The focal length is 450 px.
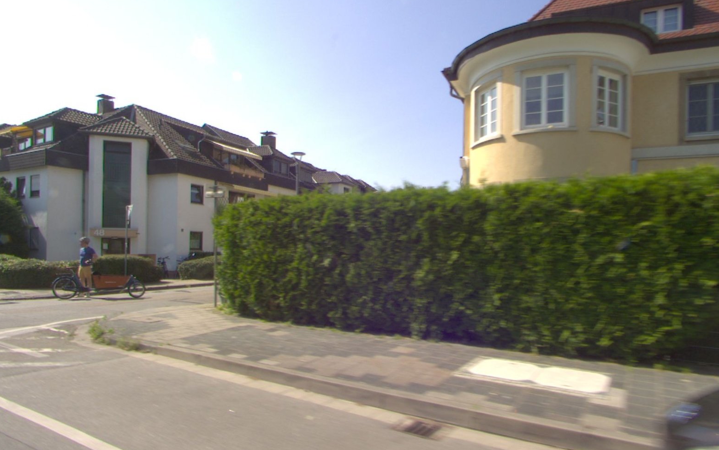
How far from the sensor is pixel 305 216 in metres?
8.77

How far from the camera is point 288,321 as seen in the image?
8703 mm

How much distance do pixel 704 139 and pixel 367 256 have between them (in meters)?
11.0

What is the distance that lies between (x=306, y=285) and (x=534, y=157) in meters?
7.43

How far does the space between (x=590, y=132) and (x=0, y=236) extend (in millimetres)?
26258

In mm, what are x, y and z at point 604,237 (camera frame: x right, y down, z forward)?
(3321, 169, 6022)

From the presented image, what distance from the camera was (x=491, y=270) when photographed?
676cm

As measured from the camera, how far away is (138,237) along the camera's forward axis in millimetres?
27069

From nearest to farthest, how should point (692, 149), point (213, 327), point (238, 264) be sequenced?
1. point (213, 327)
2. point (238, 264)
3. point (692, 149)

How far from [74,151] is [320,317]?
942 inches

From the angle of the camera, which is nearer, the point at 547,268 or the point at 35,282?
the point at 547,268

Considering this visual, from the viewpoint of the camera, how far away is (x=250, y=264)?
31.2 ft

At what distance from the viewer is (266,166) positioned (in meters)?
36.3

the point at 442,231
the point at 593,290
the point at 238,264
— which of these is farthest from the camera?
the point at 238,264

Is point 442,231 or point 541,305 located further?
point 442,231

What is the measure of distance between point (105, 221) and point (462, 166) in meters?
21.6

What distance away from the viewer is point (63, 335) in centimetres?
796

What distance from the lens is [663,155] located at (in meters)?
12.9

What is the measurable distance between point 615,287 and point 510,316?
1.46 m

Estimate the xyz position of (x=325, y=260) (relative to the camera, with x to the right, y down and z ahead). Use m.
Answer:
(-0.63, 0.63, 8.40)

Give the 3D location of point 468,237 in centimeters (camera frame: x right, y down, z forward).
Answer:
(171, 19, 702)

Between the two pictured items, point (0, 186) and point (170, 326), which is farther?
point (0, 186)

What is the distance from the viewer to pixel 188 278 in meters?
21.3
